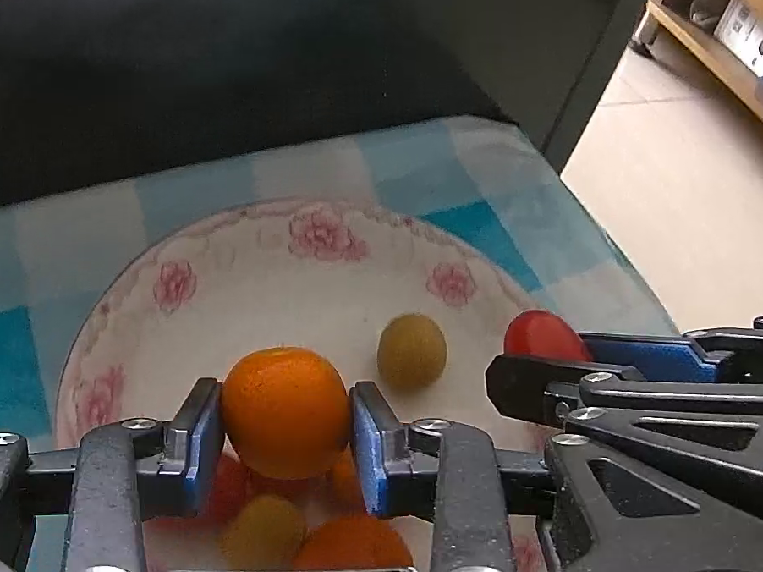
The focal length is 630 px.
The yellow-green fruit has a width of 2.7 centimeters.
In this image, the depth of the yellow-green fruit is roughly 22.6 centimeters.
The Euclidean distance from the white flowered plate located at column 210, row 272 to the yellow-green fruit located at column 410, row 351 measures 8.3 centimeters.
